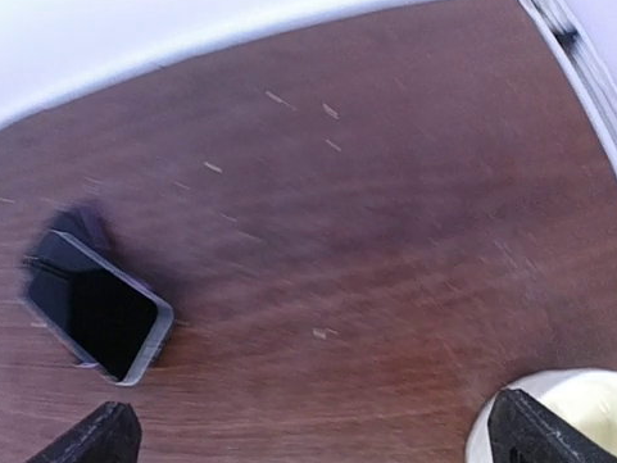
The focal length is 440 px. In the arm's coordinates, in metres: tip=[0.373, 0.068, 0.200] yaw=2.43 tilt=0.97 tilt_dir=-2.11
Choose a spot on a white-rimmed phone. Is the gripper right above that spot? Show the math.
White-rimmed phone: at (110, 318)
Going straight down, the gripper lands at: (385, 423)
Offset right in the image ≈ -0.192 m
Offset up in the image ≈ 0.069 m
Image right, in the arm's axes = (cos(yaw), sin(yaw)) = (cos(2.43), sin(2.43)) = (-0.757, 0.653)
Image up, in the arm's axes = (-sin(yaw), cos(yaw)) = (-0.653, -0.757)
Move = offset right * image right + offset up * image up = -0.192 * (-0.757, 0.653) + 0.069 * (-0.653, -0.757) = (0.100, -0.178) m
Target = tip + move = (0.373, 0.068) + (0.100, -0.178) = (0.473, -0.110) m
Distance to move = sqrt(0.100^2 + (-0.178)^2) = 0.204 m
Lined up (within 0.02 m)? 0.204 >= 0.02, so no
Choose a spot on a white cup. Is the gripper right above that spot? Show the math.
White cup: at (603, 402)
Going straight down, the gripper lands at: (385, 423)
Offset right in the image ≈ 0.114 m
Offset up in the image ≈ -0.007 m (as if seen from straight overhead; perspective puts the point's pixel above the landing spot)
Image right, in the arm's axes = (cos(yaw), sin(yaw)) = (cos(2.43), sin(2.43)) = (-0.757, 0.653)
Image up, in the arm's axes = (-sin(yaw), cos(yaw)) = (-0.653, -0.757)
Move = offset right * image right + offset up * image up = 0.114 * (-0.757, 0.653) + (-0.007) * (-0.653, -0.757) = (-0.082, 0.080) m
Target = tip + move = (0.373, 0.068) + (-0.082, 0.080) = (0.291, 0.148) m
Distance to move = sqrt((-0.082)^2 + 0.080^2) = 0.115 m
Lined up (within 0.02 m)? 0.115 >= 0.02, so no
